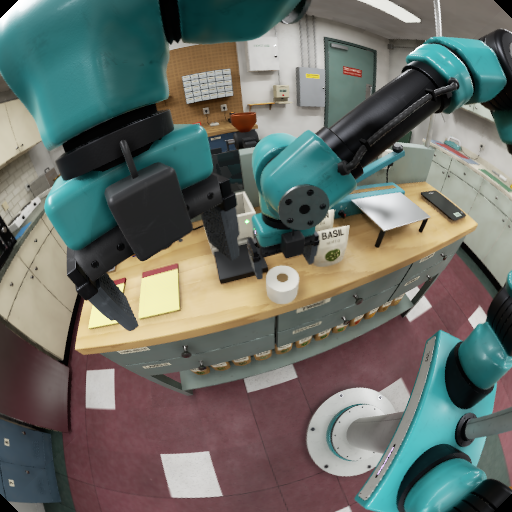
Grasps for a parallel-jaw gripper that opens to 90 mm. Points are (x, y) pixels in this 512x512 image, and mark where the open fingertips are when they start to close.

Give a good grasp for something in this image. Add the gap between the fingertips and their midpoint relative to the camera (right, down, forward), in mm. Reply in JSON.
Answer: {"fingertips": [[261, 286], [302, 287]], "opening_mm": 89, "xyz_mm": [57, 68, 454]}

